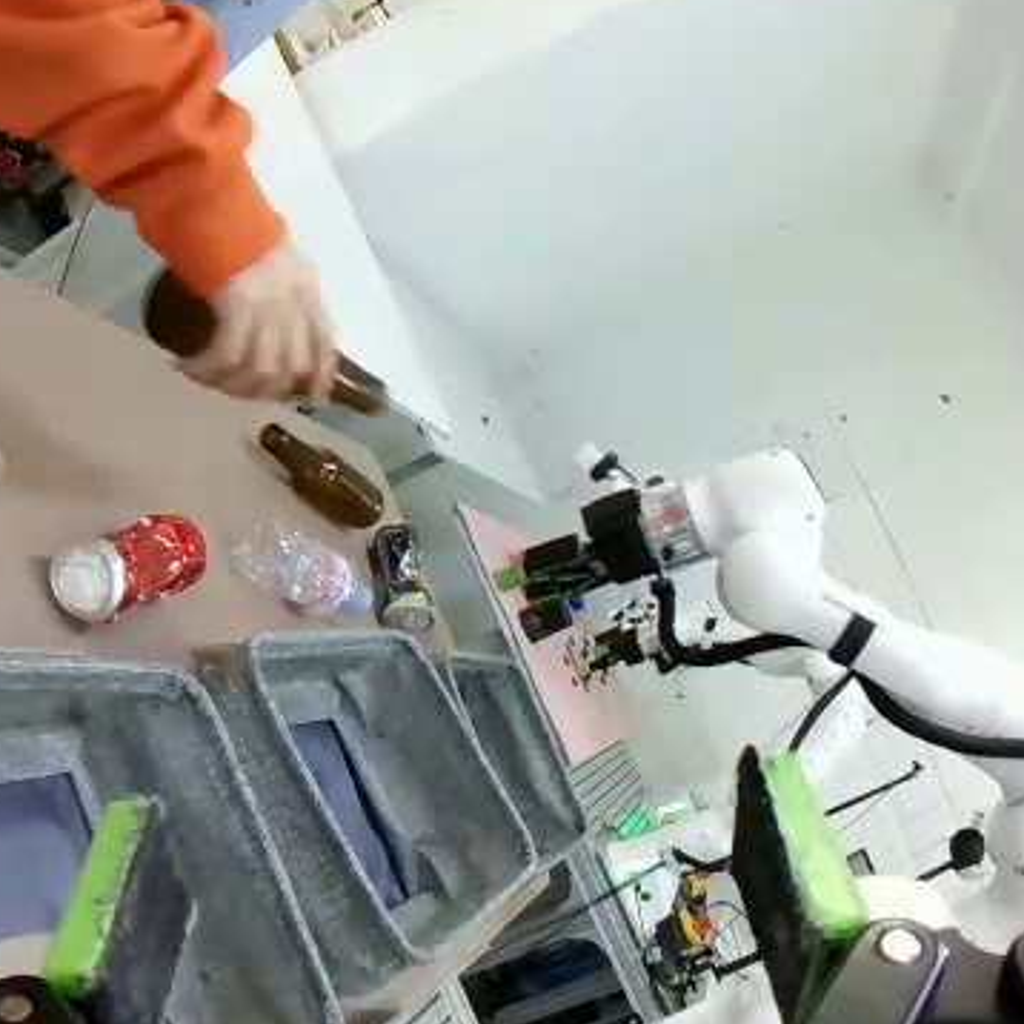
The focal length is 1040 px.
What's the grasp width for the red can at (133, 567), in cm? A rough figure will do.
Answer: 5
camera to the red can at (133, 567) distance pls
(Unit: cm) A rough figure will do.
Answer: 61
